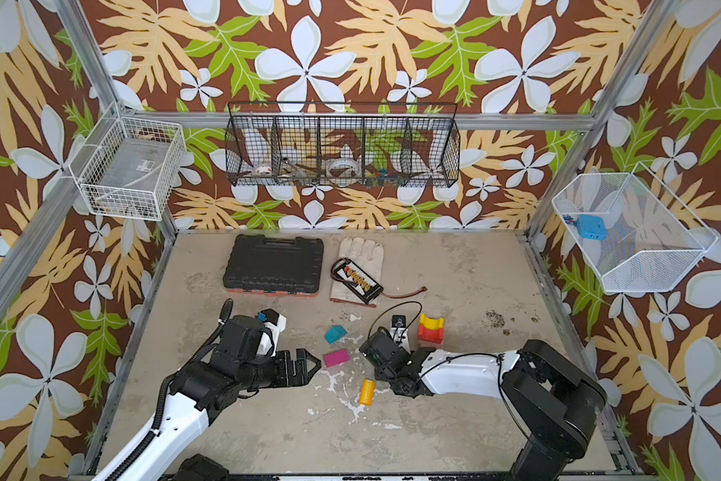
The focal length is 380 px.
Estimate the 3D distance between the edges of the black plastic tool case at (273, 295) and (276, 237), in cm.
20.4
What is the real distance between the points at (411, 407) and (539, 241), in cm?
74.8
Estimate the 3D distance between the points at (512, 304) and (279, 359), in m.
0.707
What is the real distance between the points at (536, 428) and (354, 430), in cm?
44.3
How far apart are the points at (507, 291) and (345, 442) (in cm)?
62.6
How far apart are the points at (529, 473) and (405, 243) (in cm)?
73.4
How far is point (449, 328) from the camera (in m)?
1.009
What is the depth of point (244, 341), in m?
0.601
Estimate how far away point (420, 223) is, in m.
1.252
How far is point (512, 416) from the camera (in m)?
0.475
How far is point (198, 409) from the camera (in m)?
0.518
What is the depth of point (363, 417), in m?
0.863
